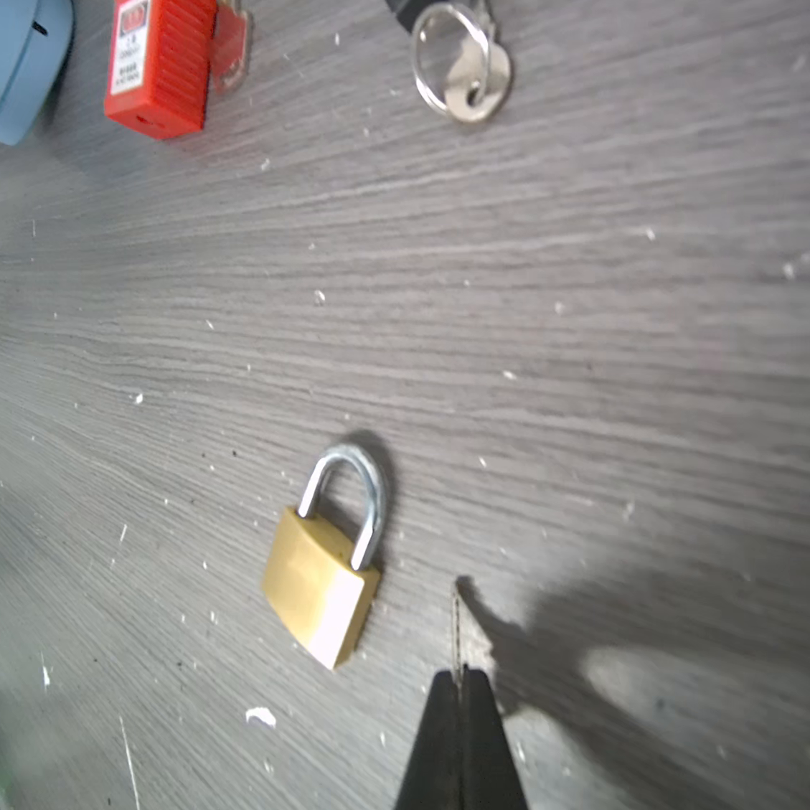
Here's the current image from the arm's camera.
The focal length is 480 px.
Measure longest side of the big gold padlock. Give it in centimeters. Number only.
5

